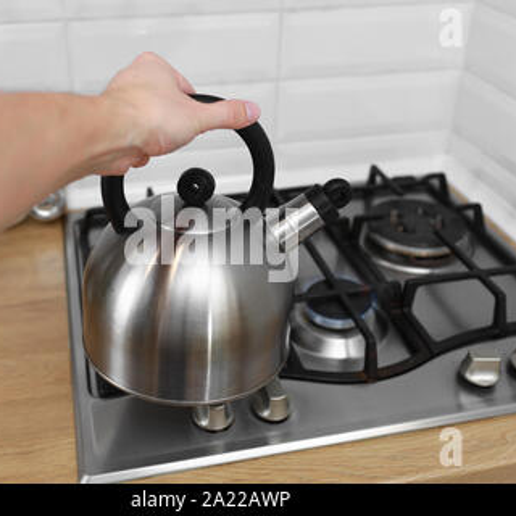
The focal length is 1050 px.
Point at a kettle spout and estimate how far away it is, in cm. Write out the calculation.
Location: (308, 213)
Endpoints: (274, 237), (349, 184)
Apparent span = sqrt((349 - 274)^2 + (237 - 184)^2) = 92 px
True span ≈ 8.6 cm
Distance from the camera = focal length * true span / apparent span = 1050 * 8.6 / 92 = 98.2 cm
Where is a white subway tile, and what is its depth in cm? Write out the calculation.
Location: (178, 47)
Endpoints: (71, 49), (276, 45)
Apparent span = sqrt((276 - 71)^2 + (49 - 45)^2) = 205 px
True span ≈ 25.8 cm
Distance from the camera = focal length * true span / apparent span = 1050 * 25.8 / 205 = 132.1 cm
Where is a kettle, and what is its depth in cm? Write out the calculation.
Location: (199, 291)
Endpoints: (118, 387), (273, 155)
Apparent span = sqrt((273 - 118)^2 + (387 - 155)^2) = 279 px
True span ≈ 24.9 cm
Distance from the camera = focal length * true span / apparent span = 1050 * 24.9 / 279 = 93.7 cm
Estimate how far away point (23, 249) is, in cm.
130.3
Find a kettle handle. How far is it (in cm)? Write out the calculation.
Location: (252, 197)
Endpoints: (104, 203), (273, 155)
Apparent span = sqrt((273 - 104)^2 + (203 - 155)^2) = 176 px
True span ≈ 15.6 cm
Distance from the camera = focal length * true span / apparent span = 1050 * 15.6 / 176 = 93.1 cm
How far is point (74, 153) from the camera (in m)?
0.827
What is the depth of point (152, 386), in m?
0.942
